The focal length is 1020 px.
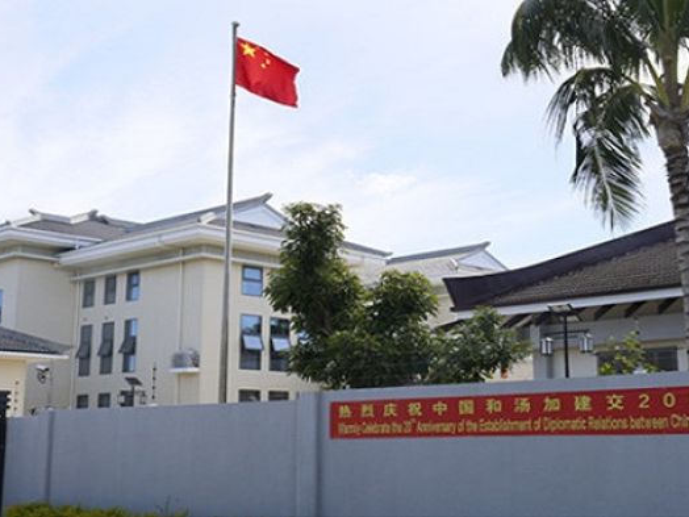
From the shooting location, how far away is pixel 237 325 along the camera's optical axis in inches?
1483

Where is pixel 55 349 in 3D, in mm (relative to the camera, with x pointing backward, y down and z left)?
(-27529, 2432, 7728)

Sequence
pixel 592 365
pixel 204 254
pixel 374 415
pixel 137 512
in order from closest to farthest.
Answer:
1. pixel 374 415
2. pixel 137 512
3. pixel 592 365
4. pixel 204 254

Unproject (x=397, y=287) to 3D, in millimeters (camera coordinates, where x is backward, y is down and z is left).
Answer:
(-21442, 612, -1126)

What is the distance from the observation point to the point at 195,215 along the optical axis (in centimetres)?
4258

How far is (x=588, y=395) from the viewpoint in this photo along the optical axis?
1002cm

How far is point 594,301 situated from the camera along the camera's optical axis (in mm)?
17784

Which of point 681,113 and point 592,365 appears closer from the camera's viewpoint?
point 681,113

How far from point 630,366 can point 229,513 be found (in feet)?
19.8

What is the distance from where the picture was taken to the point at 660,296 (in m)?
16.8

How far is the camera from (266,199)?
4303cm

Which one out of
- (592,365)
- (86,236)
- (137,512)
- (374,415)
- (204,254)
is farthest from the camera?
(86,236)

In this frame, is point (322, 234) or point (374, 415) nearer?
point (374, 415)

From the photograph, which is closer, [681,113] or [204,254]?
[681,113]

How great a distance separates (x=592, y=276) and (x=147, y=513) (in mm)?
9637

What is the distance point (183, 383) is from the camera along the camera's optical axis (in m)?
36.6

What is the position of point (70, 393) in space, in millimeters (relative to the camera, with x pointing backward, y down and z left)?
(-40655, 5364, 10847)

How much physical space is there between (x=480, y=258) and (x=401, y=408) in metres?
36.9

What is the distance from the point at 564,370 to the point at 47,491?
9384 millimetres

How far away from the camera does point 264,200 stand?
42969 millimetres

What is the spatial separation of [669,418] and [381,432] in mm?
3615

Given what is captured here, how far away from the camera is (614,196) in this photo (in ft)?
47.5

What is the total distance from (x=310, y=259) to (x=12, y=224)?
23.3 meters
